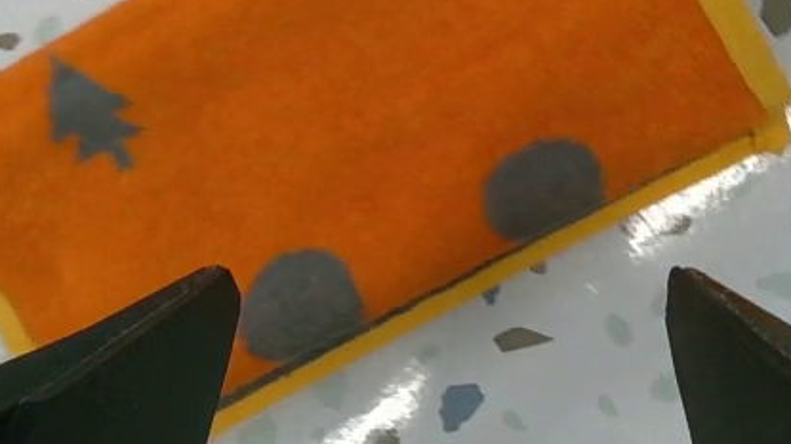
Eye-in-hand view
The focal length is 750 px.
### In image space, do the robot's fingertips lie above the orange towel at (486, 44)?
No.

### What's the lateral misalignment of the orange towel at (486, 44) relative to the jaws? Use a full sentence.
The TCP must translate sideways to align with the orange towel, by 0.8 cm to the right.

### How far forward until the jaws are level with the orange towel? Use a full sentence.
The approach depth from the fingertips to the orange towel is about 9.1 cm.

